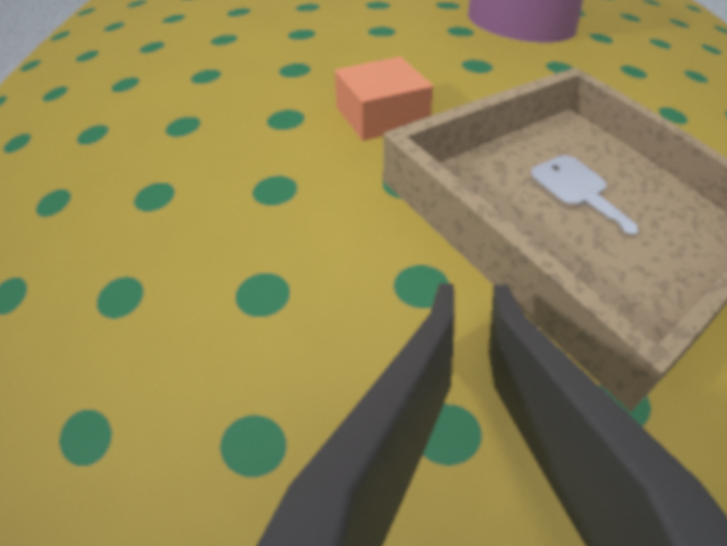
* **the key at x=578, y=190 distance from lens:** 18.9 cm
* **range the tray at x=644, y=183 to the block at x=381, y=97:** 12.2 cm
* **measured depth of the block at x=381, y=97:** 21.1 cm
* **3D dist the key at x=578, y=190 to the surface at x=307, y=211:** 10.8 cm
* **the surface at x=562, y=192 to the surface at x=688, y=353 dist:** 8.1 cm
